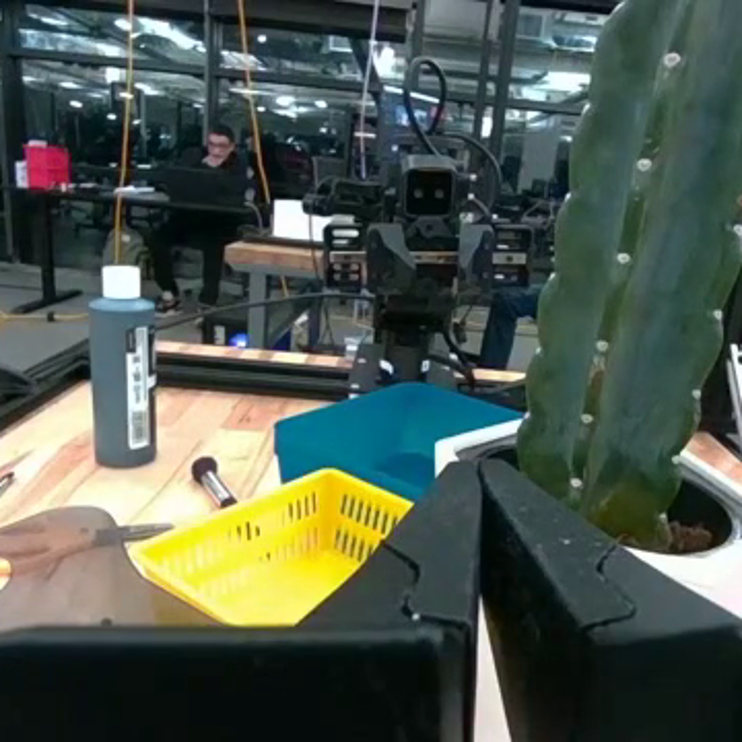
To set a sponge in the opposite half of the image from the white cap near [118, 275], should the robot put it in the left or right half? right
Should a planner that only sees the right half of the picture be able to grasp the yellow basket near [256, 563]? no
